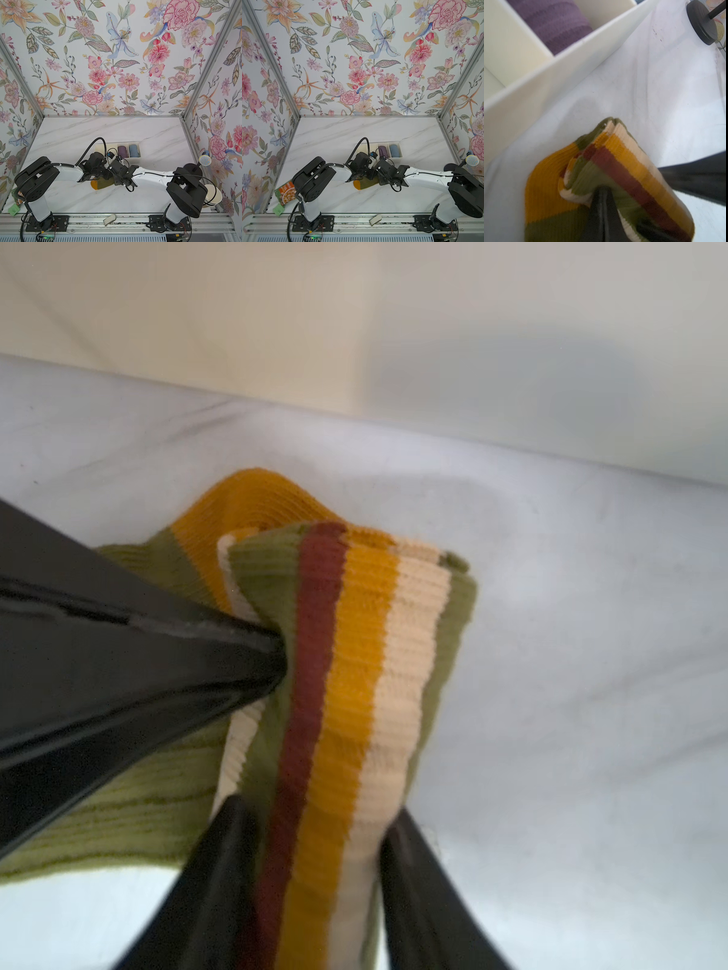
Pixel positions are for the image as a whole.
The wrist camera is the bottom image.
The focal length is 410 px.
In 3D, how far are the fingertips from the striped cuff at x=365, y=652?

45mm.

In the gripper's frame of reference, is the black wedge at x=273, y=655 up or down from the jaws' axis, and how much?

33mm up.

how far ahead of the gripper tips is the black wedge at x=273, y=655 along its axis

15mm.

